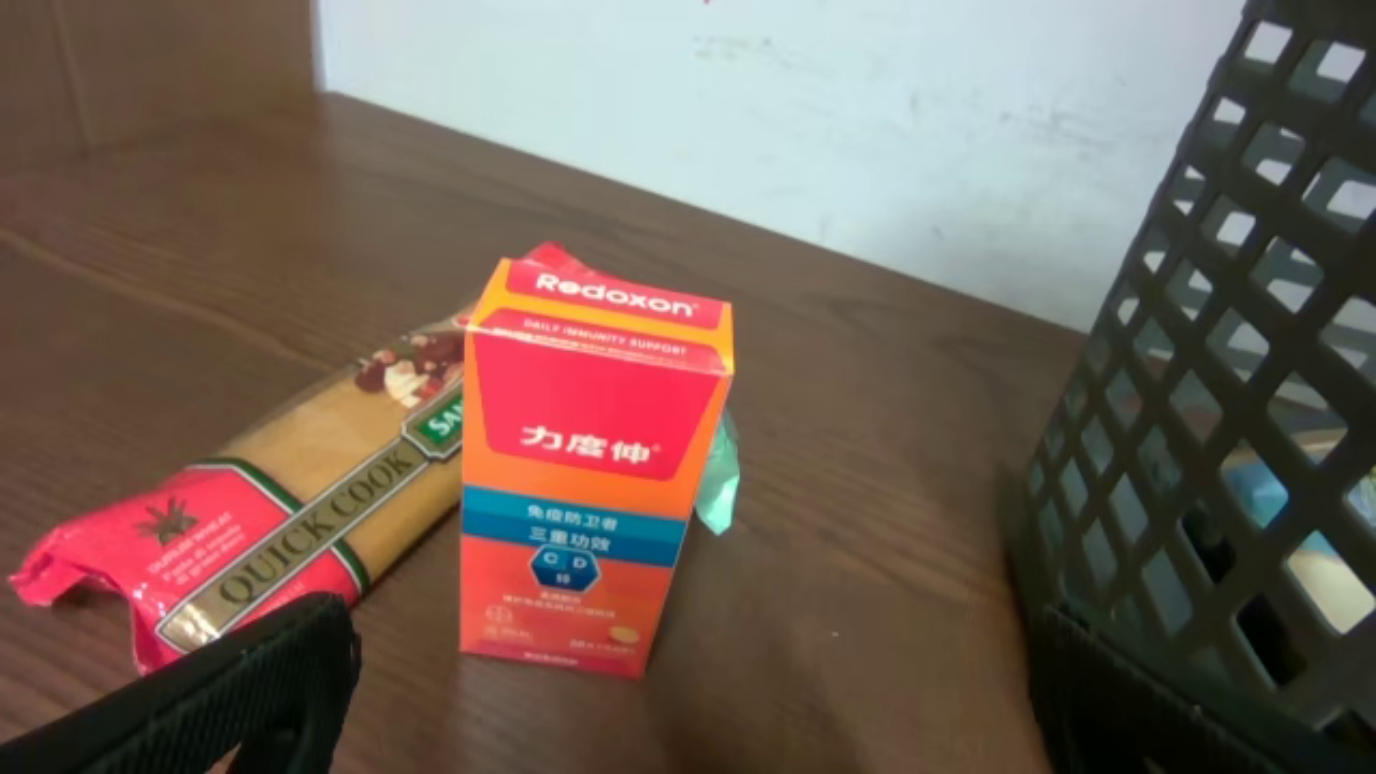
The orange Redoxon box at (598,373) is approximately 0.07 m in width.
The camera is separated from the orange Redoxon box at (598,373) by 0.18 m.
